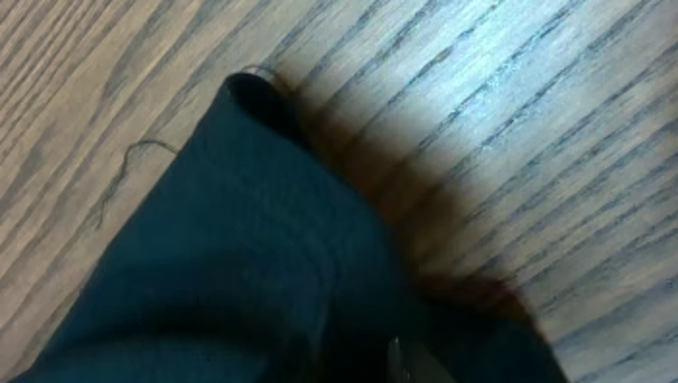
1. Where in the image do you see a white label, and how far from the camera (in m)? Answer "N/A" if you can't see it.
N/A
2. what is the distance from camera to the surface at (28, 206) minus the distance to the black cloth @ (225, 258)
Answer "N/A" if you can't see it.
Estimated 0.04m.
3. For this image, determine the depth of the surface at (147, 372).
Approximately 0.18m.
